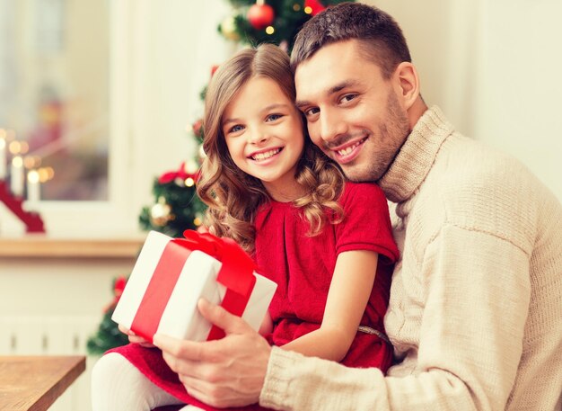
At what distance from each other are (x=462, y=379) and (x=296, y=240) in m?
0.56

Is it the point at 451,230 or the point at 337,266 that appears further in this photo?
the point at 337,266

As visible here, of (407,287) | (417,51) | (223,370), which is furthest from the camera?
(417,51)

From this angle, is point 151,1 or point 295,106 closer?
point 295,106

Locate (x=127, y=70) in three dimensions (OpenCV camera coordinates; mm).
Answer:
(-654, -575, 2951)

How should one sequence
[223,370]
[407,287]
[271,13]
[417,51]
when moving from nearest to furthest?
[223,370] → [407,287] → [271,13] → [417,51]

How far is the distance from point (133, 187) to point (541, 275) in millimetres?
2055

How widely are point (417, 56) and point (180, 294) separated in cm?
171

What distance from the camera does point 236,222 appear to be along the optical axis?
1.71 m

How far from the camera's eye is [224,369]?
1158 mm

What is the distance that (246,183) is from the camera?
1.77 metres

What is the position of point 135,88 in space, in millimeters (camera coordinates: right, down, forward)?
(-625, -500, 2957)

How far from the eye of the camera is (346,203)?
1538 mm

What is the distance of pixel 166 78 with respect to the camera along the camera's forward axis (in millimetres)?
2916

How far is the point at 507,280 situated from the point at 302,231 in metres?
0.53

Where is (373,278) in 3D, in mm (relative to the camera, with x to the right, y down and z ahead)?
(195, 153, 1450)

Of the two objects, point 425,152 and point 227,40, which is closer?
point 425,152

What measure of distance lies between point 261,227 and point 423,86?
3.89 feet

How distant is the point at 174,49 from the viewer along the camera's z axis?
9.52 feet

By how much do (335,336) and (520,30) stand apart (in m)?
1.34

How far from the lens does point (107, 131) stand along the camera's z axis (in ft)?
10.0

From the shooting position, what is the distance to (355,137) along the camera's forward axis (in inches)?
60.1

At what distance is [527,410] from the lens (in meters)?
1.30
